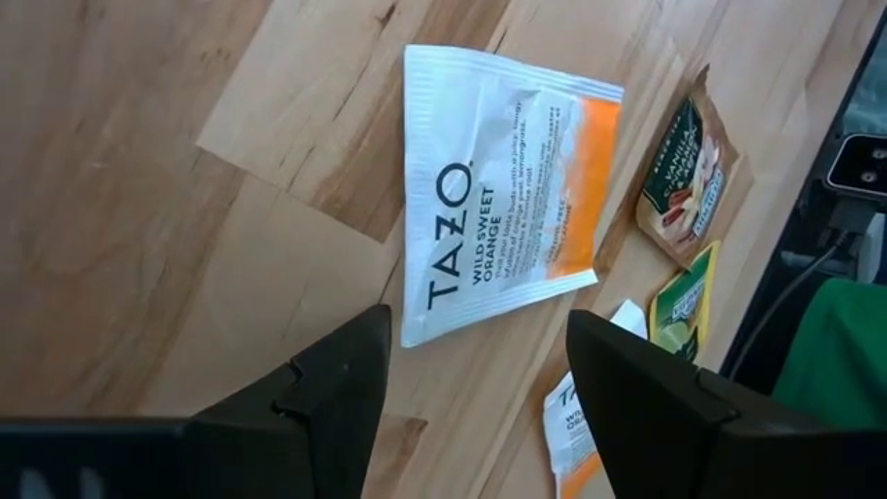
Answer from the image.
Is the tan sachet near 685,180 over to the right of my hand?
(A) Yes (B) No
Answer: A
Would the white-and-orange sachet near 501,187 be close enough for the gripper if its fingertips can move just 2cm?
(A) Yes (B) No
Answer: B
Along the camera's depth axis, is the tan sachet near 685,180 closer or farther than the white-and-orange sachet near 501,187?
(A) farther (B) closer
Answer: A
